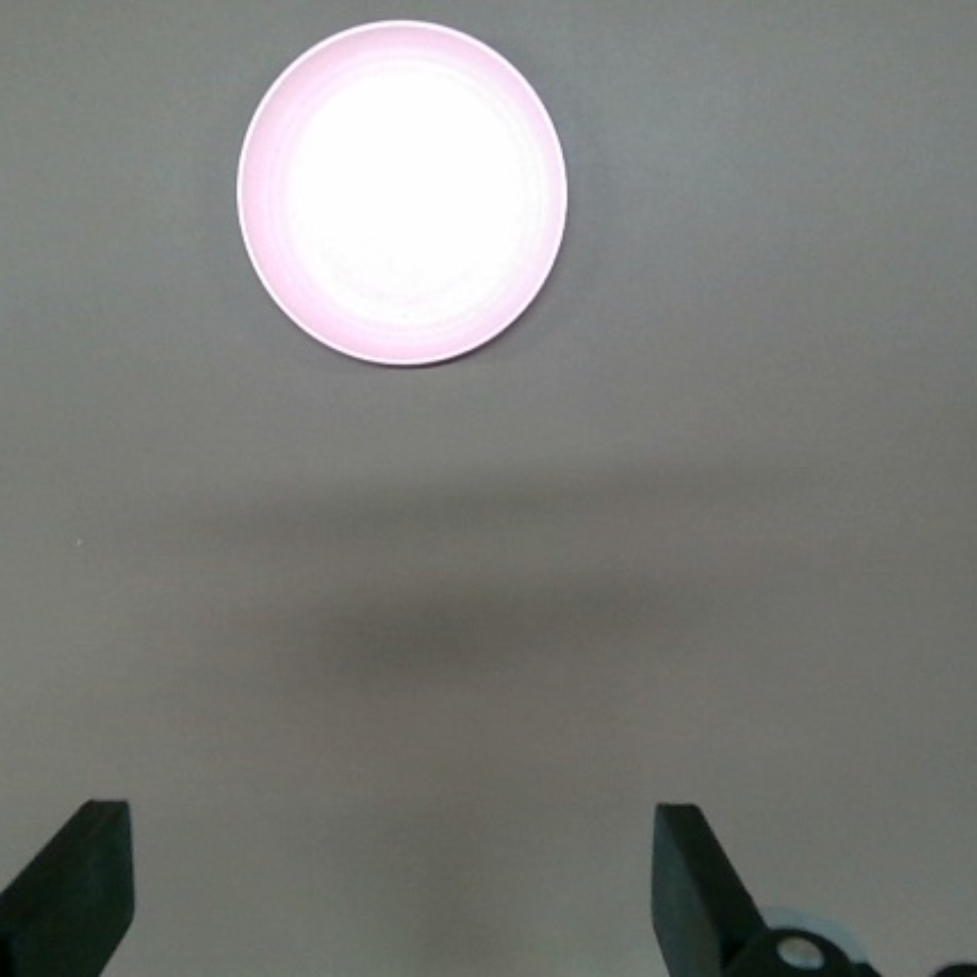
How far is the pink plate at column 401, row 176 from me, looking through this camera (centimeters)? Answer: 53.5 centimeters
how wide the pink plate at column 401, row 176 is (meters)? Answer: 0.196 meters
